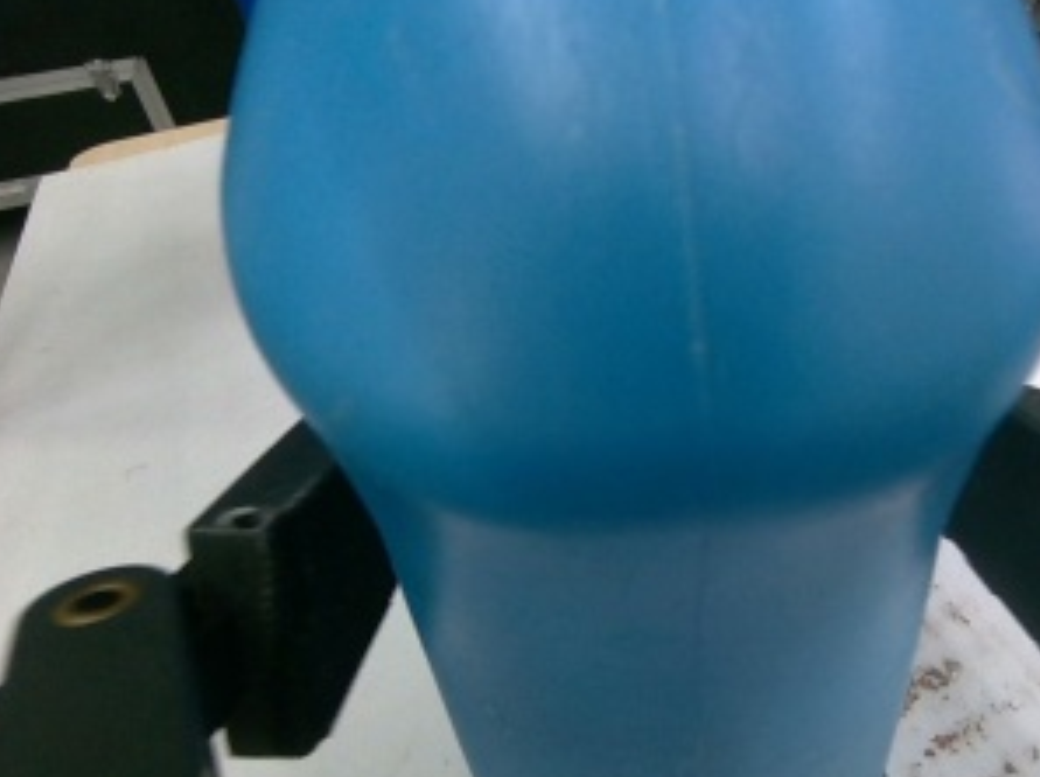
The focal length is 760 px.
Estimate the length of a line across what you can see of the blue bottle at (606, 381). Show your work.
Actual span ≈ 5.3 cm
Opposite edges: (285, 381), (1020, 381)
Span in the image = 1020 − 285 = 735 px
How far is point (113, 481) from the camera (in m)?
0.243
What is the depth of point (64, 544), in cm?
22.4
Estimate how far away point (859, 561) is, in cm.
6.0
